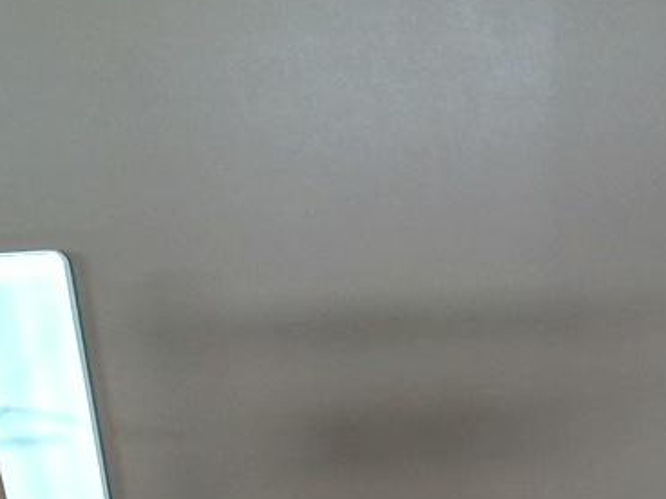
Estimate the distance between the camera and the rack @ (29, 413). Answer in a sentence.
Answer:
The camera is 0.558 metres from the rack @ (29, 413).
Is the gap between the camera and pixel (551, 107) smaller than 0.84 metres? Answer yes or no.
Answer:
yes
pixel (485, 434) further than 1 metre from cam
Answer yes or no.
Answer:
no
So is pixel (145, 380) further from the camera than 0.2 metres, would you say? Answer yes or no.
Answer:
yes
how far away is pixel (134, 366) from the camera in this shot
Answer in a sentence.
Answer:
Its depth is about 0.549 metres.
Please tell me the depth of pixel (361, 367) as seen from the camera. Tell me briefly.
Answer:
Looks like 0.528 metres.
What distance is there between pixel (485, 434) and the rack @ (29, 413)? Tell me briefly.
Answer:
About 0.351 metres.
